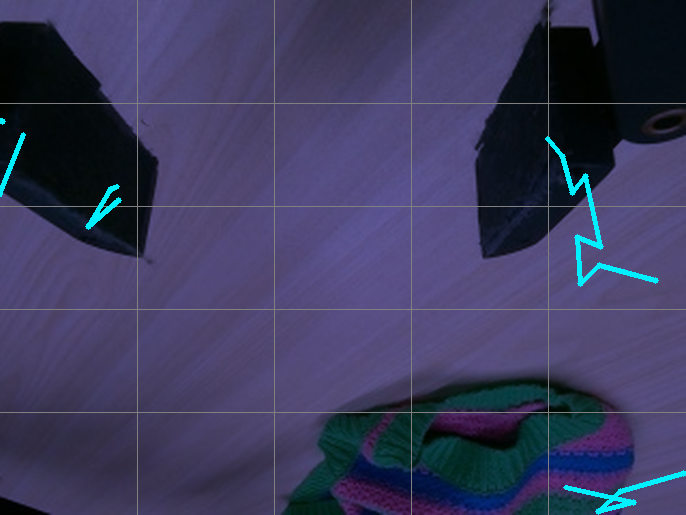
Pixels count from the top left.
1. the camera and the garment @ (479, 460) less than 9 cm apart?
no
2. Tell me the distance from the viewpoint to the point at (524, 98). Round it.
Approximately 7 cm.
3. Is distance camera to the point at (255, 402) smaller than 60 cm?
yes
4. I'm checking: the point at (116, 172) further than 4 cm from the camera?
yes
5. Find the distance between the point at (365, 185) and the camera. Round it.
16 cm, roughly.
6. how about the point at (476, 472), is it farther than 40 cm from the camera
no
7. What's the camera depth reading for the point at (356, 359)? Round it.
I'd estimate 22 cm.
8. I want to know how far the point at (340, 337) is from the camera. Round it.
The point at (340, 337) sits about 21 cm away.
